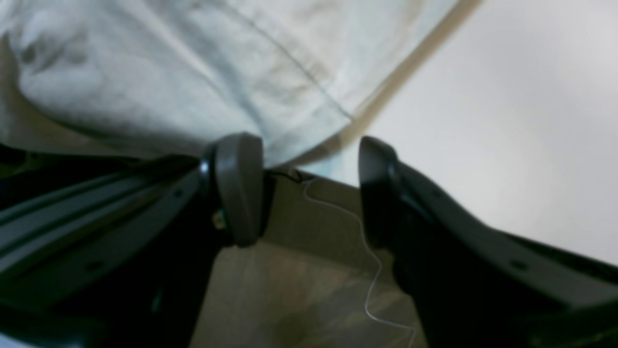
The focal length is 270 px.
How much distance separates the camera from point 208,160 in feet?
0.272

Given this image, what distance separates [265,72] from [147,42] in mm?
61

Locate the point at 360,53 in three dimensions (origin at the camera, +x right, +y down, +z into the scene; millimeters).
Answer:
(24, -57, 124)

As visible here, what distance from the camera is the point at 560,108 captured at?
120mm

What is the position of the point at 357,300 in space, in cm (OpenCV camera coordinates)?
(16.0, 43.0, 90.4)

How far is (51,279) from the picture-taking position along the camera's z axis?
0.048 m

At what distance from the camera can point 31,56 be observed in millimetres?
134

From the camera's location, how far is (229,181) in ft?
0.265

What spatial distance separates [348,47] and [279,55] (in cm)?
3.3

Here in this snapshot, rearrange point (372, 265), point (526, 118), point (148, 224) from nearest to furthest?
point (148, 224) → point (526, 118) → point (372, 265)

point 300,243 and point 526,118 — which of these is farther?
point 300,243

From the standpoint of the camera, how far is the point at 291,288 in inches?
36.32

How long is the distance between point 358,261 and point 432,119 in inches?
32.27

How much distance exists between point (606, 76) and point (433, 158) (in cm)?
8.1

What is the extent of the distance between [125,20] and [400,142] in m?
0.149

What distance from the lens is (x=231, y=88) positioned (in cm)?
13.2

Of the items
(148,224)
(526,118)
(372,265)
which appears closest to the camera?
(148,224)

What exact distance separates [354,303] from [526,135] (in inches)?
35.79

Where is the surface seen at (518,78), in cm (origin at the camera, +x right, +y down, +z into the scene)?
(9.5, -4.4, 11.9)

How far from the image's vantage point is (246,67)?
0.129m

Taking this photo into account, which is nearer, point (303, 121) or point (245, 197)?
point (245, 197)

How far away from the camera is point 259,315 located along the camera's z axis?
3.125ft

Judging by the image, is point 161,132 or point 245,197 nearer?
point 245,197
